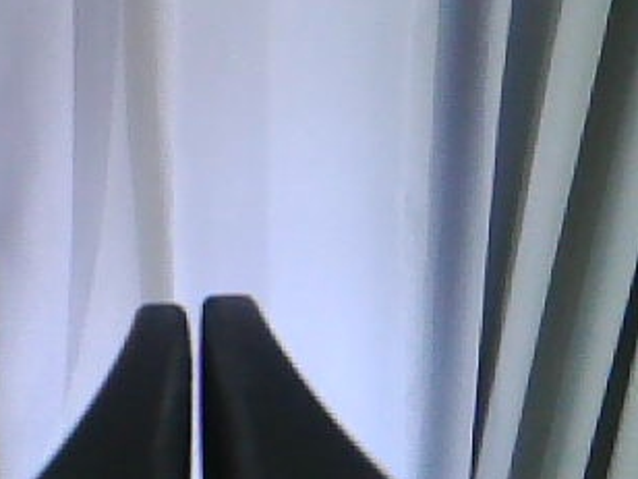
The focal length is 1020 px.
<question>Is it the case that the surface at 191,399 is closer to the camera than the surface at 371,386?</question>
<answer>yes</answer>
<question>Is it the case that the surface at 108,220 is closer to the camera than the surface at 282,384?</question>
<answer>no</answer>
<question>Is it the case that the surface at 297,168 is closer to the camera than the surface at 494,372?</question>
<answer>yes</answer>
<question>How far are the surface at 425,113 and the surface at 494,372 from each other? In inches, please. Round it.</question>
<answer>14 in</answer>
<question>How far apart, point to point, are the surface at 297,168 and the surface at 371,386? In inches, please. Round it.</question>
<answer>8 in</answer>
<question>Distance of the surface at 191,399 relative to the surface at 108,220? In inches, please. Round it.</question>
<answer>31 in</answer>
<question>How far into the scene is the surface at 425,113, counting from the camera? In inches, please. Round it.</question>
<answer>34 in</answer>
